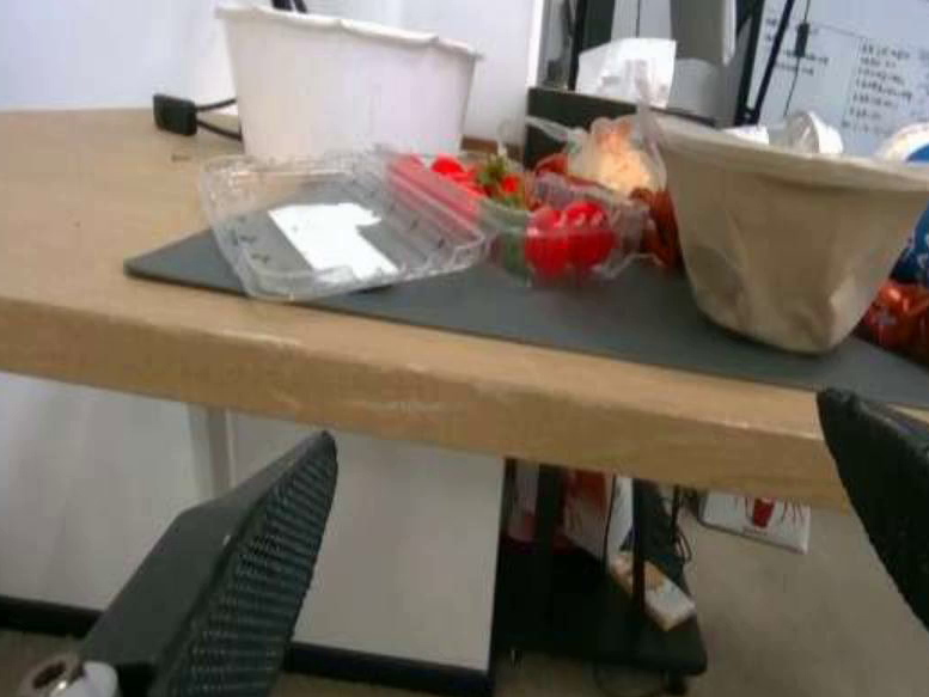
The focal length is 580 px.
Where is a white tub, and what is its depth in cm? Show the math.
Location: (328, 84)
Endpoints: (234, 83), (470, 83)
Apparent size = 470 - 234 = 236 px
True size: about 18.5 cm
Distance from the camera = focal length * true size / apparent size = 580 * 18.5 / 236 = 45.5 cm
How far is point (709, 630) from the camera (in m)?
1.289
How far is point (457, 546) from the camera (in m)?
0.975
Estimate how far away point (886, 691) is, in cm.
121.3
